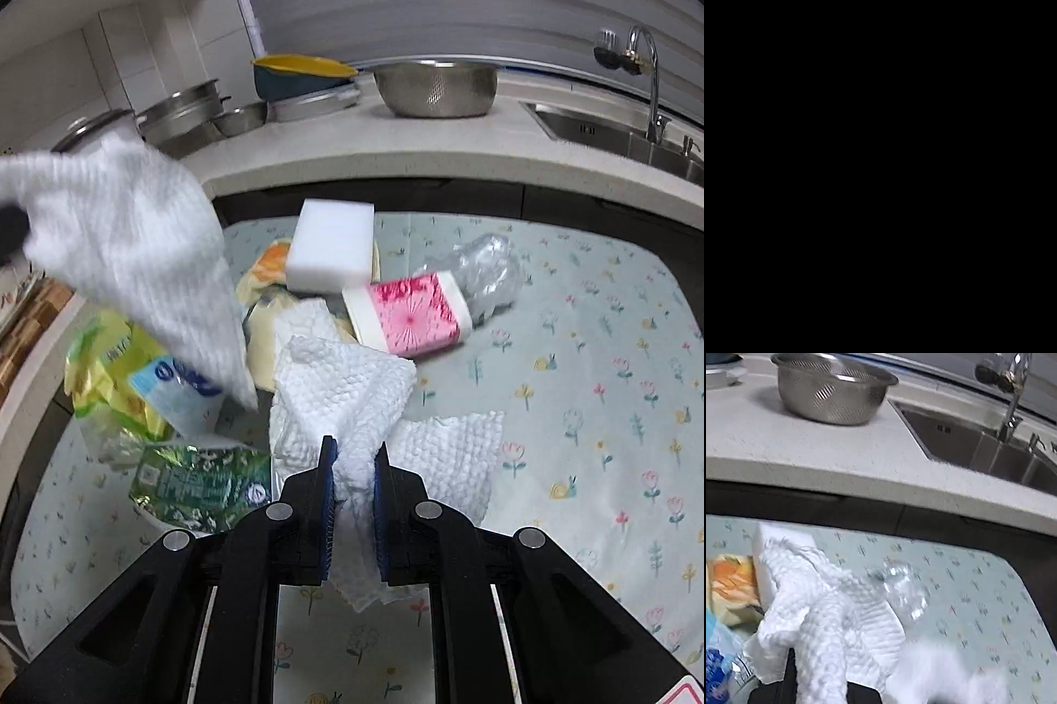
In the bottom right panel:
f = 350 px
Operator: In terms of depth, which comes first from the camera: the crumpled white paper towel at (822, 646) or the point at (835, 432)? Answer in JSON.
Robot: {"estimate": "crumpled white paper towel at (822, 646)"}
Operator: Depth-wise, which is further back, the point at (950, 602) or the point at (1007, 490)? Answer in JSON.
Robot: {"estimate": "point at (1007, 490)"}
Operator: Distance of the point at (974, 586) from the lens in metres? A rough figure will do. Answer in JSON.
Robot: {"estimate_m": 0.51}
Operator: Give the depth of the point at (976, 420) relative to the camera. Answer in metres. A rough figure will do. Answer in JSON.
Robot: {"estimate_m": 1.12}
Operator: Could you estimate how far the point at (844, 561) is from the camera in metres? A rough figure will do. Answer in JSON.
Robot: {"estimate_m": 0.47}
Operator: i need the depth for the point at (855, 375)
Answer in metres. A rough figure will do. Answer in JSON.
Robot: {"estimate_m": 0.76}
